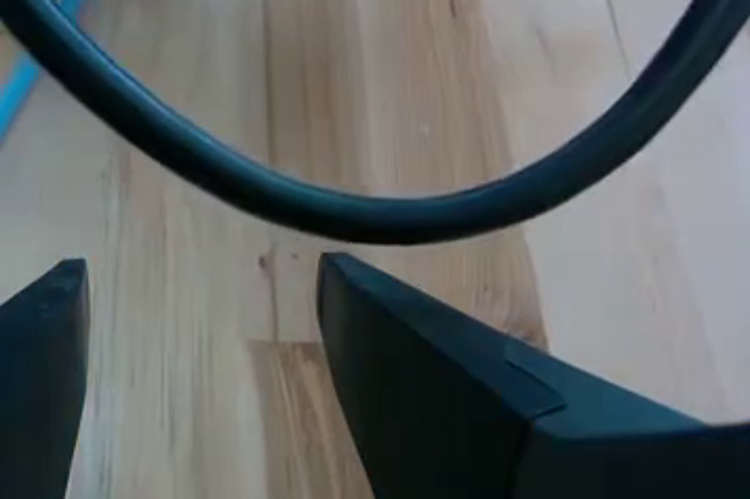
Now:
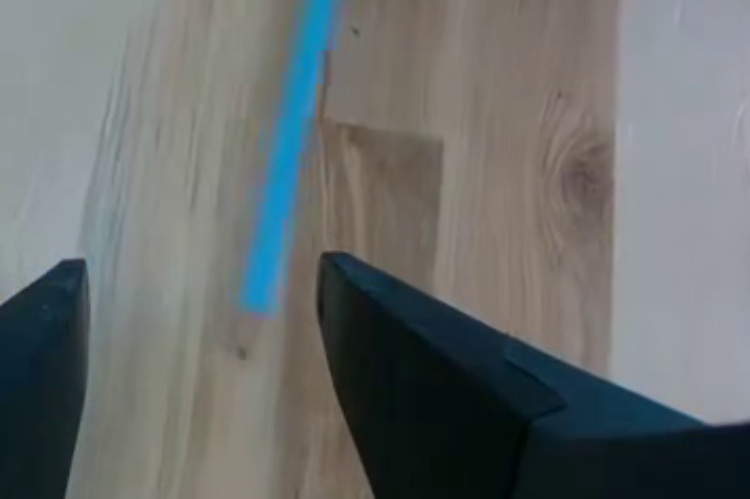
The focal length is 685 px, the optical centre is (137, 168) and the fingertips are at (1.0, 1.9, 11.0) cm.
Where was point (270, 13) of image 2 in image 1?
[217, 250]
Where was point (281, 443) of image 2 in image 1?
out of view
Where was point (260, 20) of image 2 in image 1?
[208, 257]
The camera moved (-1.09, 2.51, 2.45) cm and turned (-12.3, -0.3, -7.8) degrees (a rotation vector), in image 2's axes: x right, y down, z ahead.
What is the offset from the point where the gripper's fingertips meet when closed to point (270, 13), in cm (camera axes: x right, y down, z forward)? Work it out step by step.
Same point in image 1: (217, 250)
Lens distortion: small
Corrected for the turn = (217, 250) rotated by (12.3, 0.3, 7.8) degrees = (218, 113)
Shift in y = 113 - 13 = 100 px
Pixels from centre = 113 - 168 = -55 px
Depth = (focal length * move down - pixels from centre * move ahead) / shift = (685 * 2.51 - (-55) * 2.45) / 100 = (1719.35 - (-134.75)) / 100 = 1854.1 / 100 = 18.5 cm
Right of the camera = (x - centre x) * depth / focal length = (270 - 137) * 18.5 / 685 = 3.6 cm
Down from the camera = (y - centre y) * depth / focal length = (13 - 168) * 18.5 / 685 = -4.2 cm
From the fingertips = (right, down, depth) - fingertips = (3.6, -4.2, 18.5) - (1.0, 1.9, 11.0) = (2.6, -6.1, 7.5) cm
Between the fingers? no
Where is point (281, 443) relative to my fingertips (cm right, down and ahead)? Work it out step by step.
Same point in image 1: out of view, so can't triangulate
Estimated depth ~ 15.8 cm
Right of the camera = (x - centre x) * depth / focal length = (281 - 137) * 15.8 / 685 = 3.3 cm
Down from the camera = (y - centre y) * depth / focal length = (443 - 168) * 15.8 / 685 = 6.3 cm
From the fingertips = (right, down, depth) - fingertips = (3.3, 6.3, 15.8) - (1.0, 1.9, 11.0) = (2.3, 4.4, 4.8) cm
Between the fingers? no
